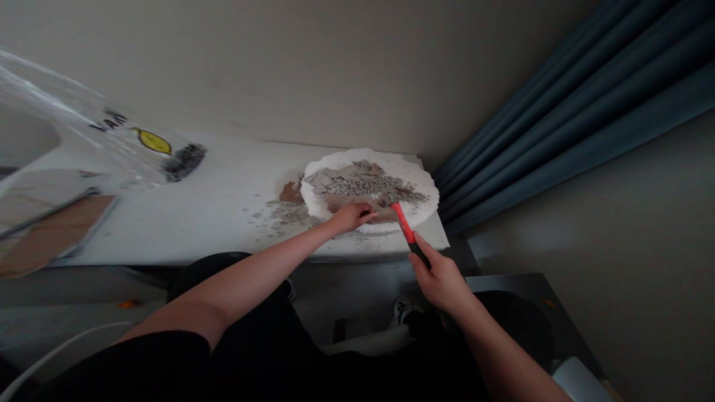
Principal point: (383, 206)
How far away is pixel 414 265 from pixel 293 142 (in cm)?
80.4

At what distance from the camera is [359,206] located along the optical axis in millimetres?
412

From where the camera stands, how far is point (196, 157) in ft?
1.944

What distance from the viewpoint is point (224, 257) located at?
32.7cm

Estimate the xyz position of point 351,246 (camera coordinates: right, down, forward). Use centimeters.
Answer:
(-9.7, 16.1, 52.6)

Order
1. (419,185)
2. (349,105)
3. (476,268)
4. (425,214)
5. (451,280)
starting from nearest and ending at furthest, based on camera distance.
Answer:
(451,280) → (425,214) → (419,185) → (349,105) → (476,268)

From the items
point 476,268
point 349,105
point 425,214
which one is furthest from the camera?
point 476,268

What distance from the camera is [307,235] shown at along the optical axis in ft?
1.156

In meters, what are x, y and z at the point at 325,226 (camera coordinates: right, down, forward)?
(-0.124, 0.056, 0.373)

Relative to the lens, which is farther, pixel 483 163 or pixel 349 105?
pixel 349 105

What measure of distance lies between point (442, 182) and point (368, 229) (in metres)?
0.628

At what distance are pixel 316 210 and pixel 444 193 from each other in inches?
25.28

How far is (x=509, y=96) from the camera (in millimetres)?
541

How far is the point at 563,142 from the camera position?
1.371 ft

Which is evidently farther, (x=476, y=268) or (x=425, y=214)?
(x=476, y=268)

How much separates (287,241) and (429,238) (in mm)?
428

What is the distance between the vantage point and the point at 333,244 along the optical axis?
51.7 centimetres

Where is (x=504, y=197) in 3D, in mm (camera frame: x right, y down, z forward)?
(403, -38, 588)

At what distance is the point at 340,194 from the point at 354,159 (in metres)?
0.212

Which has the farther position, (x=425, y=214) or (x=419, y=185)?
(x=419, y=185)

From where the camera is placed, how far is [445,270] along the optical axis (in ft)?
0.848

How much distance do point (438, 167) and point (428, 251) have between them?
0.767 metres

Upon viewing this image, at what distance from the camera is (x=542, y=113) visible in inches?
17.89
